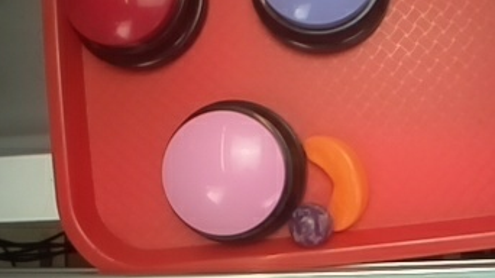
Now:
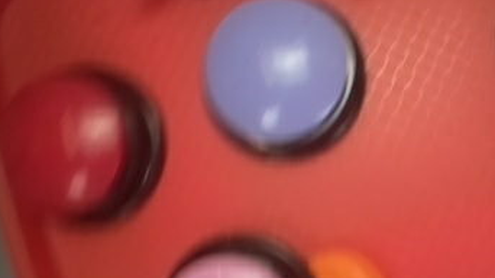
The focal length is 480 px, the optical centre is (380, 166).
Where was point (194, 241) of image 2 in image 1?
[210, 102]
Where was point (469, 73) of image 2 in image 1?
[476, 18]
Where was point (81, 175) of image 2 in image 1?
[130, 18]
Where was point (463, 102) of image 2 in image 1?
[466, 40]
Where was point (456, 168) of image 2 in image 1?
[446, 94]
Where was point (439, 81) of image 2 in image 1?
[449, 18]
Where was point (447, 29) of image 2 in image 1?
out of view
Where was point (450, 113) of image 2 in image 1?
[453, 47]
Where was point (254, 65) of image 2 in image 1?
out of view
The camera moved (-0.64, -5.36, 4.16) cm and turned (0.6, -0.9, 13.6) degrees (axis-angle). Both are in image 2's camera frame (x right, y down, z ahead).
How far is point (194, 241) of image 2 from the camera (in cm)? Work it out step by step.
Same point in image 1: (210, 102)
Lens distortion: small
With the camera's turn undone = (210, 102) rotated by (-0.6, 0.9, -13.6) degrees = (209, 148)
Parallax in y = 148 − 241 = -93 px
Pixels from centre = 148 − 166 = -18 px
Depth = (focal length × move down − pixels from centre × move ahead) / parallax = (480 × (-5.36) − (-18) × 4.16) / (-93) = (-2572.8 − (-74.88)) / (-93) = -2497.92 / (-93) = 26.9 cm
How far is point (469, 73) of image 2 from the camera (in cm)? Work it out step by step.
Same point in image 1: (476, 18)
Lens distortion: small
With the camera's turn undone = (476, 18) rotated by (-0.6, 0.9, -13.6) degrees = (447, 4)
Parallax in y = 4 − 73 = -69 px
Pixels from centre = 4 − 166 = -162 px
Depth = (focal length × move down − pixels from centre × move ahead) / parallax = (480 × (-5.36) − (-162) × 4.16) / (-69) = (-2572.8 − (-673.92)) / (-69) = -1898.88 / (-69) = 27.5 cm
